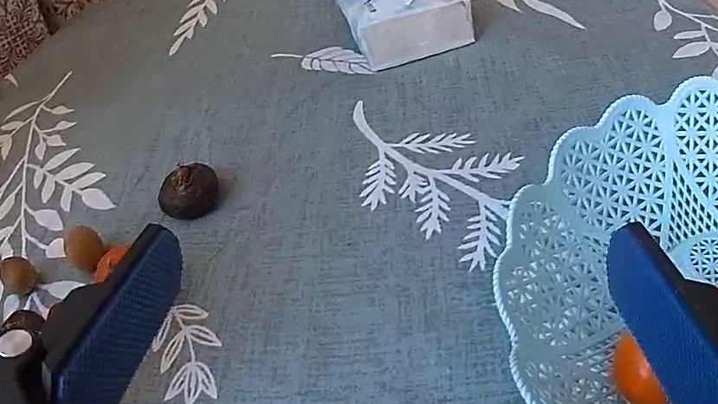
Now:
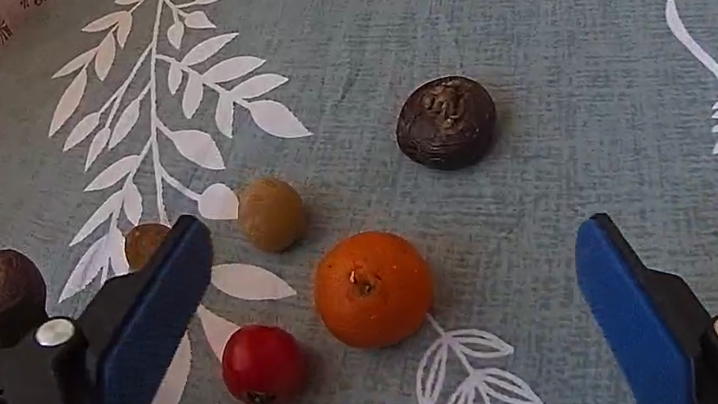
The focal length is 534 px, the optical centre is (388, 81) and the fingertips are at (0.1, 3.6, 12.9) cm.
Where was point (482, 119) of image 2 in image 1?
[205, 185]
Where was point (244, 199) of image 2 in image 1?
[66, 237]
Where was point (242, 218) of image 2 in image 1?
[65, 251]
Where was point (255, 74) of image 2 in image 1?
[87, 173]
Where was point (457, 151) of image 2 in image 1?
[190, 205]
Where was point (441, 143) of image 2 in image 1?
[179, 200]
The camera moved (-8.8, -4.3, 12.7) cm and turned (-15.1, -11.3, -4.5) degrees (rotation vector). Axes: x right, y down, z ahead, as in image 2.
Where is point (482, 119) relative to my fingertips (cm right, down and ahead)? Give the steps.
Match in image 1: (205, 185)
Lens distortion: too large to triangulate
Depth by eye ≈ 20.7 cm
Right of the camera = (x - centre x) · depth / focal length = (482 - 388) · 20.7 / 534 = 3.6 cm
Down from the camera = (y - centre y) · depth / focal length = (119 - 81) · 20.7 / 534 = 1.5 cm
From the fingertips = (right, down, depth) - fingertips = (3.6, 1.5, 20.7) - (0.1, 3.6, 12.9) = (3.5, -2.1, 7.8) cm
Between the fingers? no
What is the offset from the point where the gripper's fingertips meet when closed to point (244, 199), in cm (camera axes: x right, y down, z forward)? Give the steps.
Match in image 1: (66, 237)
Lens distortion: too large to triangulate
Depth by eye ≈ 19.7 cm
Right of the camera ≈ -5.5 cm
Down from the camera ≈ 4.5 cm
From the fingertips = (right, down, depth) - fingertips = (-5.5, 4.5, 19.7) - (0.1, 3.6, 12.9) = (-5.6, 0.9, 6.8) cm
Between the fingers? no
